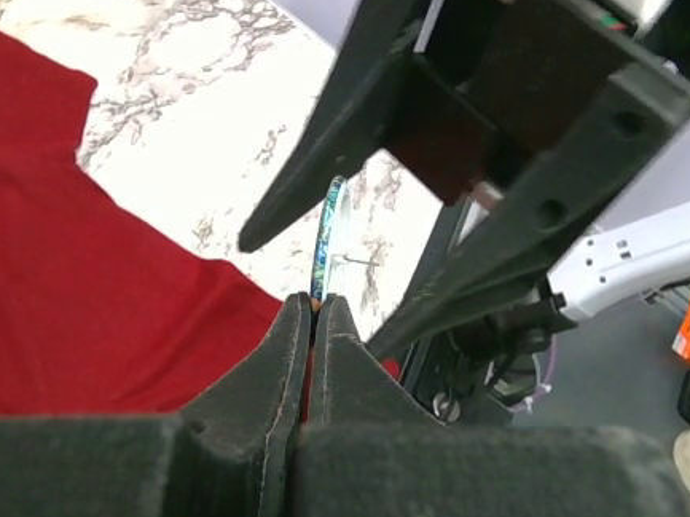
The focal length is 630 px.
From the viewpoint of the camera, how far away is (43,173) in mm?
513

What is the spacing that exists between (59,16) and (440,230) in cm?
46.0

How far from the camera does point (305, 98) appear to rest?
28.01 inches

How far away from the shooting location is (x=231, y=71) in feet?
2.210

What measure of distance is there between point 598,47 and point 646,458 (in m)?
0.161

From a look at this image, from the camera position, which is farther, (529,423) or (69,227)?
(529,423)

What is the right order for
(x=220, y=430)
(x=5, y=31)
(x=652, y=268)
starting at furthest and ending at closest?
1. (x=5, y=31)
2. (x=652, y=268)
3. (x=220, y=430)

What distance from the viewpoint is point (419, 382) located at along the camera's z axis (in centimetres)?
61.7

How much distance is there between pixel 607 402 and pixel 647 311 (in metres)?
0.183

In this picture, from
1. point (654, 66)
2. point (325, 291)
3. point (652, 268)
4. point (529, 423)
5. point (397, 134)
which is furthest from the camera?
point (529, 423)

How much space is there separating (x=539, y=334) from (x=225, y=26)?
1.556 feet

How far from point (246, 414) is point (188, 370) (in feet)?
1.470

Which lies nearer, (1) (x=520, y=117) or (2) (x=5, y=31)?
(1) (x=520, y=117)

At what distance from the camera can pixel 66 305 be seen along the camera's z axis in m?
0.481

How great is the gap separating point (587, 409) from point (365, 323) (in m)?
0.296

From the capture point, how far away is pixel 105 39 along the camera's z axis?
608 mm

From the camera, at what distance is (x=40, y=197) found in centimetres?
50.4

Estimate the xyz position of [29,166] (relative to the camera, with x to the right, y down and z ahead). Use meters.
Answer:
(-0.260, -0.075, 0.507)

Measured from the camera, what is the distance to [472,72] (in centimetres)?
20.8

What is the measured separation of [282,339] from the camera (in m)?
0.112

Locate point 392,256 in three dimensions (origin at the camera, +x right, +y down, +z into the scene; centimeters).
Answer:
(5.2, -0.3, 67.7)

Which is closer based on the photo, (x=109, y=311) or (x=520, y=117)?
(x=520, y=117)

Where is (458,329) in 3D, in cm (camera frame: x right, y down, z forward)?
(11.5, 7.2, 64.0)
